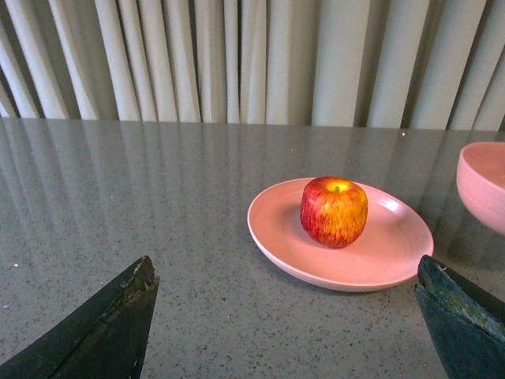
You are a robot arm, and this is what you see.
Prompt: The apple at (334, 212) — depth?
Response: About 30.4 cm.

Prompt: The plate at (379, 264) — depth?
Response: About 31.8 cm.

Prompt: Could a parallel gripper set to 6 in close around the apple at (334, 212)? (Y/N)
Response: Y.

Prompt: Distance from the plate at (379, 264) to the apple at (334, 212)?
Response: About 7.4 cm.

